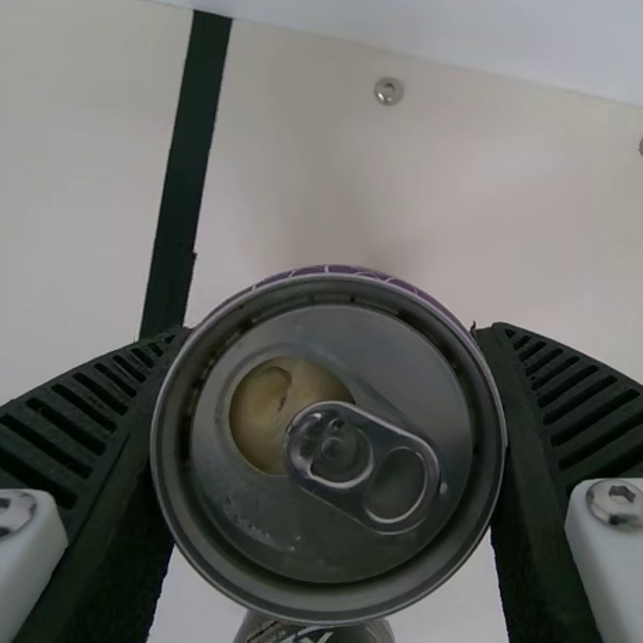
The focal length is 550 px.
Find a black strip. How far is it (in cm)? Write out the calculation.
Pixel: (208, 40)
Edges: (165, 173), (204, 180)
Apparent size = sqrt((204 - 165)^2 + (180 - 173)^2) = 40 px
Physical size ≈ 1.8 cm
Distance from the camera = focal length * physical size / apparent size = 550 * 1.8 / 40 = 24.8 cm
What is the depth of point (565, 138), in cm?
28.0
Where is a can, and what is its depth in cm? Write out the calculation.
Pixel: (330, 433)
Edges: (165, 518), (490, 374)
Apparent size = sqrt((490 - 165)^2 + (518 - 374)^2) = 355 px
Physical size ≈ 5.4 cm
Distance from the camera = focal length * physical size / apparent size = 550 * 5.4 / 355 = 8.4 cm
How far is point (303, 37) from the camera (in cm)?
26.6
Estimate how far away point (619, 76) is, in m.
0.260
